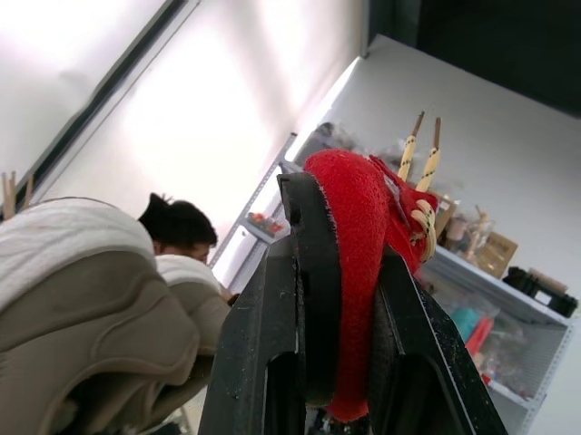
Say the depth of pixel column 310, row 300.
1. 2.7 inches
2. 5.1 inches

1

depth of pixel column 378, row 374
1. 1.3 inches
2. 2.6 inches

2

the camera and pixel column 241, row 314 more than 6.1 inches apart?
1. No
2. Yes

1

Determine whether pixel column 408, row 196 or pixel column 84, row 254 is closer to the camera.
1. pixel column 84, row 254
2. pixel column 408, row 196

2

